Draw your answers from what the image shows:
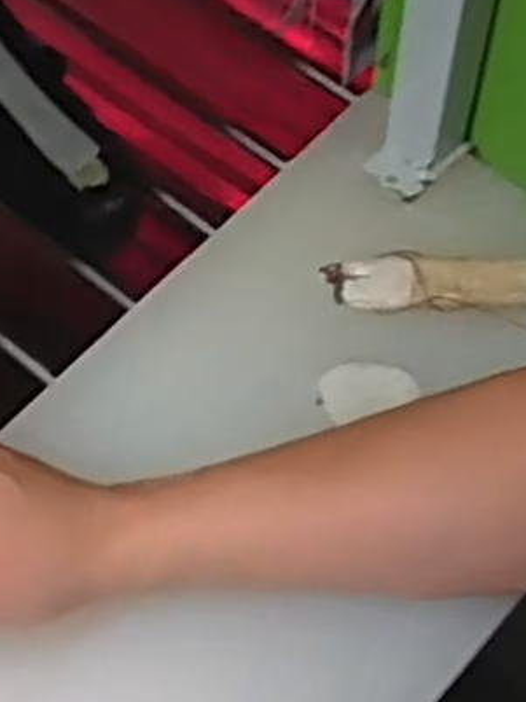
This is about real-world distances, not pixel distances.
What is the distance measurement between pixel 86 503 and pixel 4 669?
0.276 ft

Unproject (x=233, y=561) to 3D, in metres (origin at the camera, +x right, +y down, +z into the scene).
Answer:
(-0.013, 0.090, 0.511)

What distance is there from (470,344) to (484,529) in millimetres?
129

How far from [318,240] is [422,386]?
95 mm

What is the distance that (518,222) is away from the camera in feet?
2.135

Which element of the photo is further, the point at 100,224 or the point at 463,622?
the point at 100,224

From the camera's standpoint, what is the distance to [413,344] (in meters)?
0.607

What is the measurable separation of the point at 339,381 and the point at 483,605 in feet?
0.421

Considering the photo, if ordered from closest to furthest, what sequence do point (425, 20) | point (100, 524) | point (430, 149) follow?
1. point (100, 524)
2. point (425, 20)
3. point (430, 149)

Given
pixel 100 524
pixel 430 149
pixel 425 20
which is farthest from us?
pixel 430 149

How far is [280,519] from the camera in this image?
504 mm

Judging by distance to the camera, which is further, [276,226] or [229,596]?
[276,226]

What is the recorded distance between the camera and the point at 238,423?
64.1cm

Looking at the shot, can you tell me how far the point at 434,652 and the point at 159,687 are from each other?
0.403 ft

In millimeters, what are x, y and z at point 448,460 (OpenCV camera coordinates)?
(77, 46, 504)

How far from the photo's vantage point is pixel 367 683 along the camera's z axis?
0.528 meters

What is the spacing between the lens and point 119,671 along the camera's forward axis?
1.699ft

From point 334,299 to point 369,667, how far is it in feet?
0.613

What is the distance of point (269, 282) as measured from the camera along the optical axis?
624 mm

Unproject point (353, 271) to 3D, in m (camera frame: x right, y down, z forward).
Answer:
(0.045, -0.039, 0.612)

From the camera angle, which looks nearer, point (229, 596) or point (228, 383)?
point (229, 596)

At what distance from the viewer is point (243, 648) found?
0.529 m

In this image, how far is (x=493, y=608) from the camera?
1.744 feet
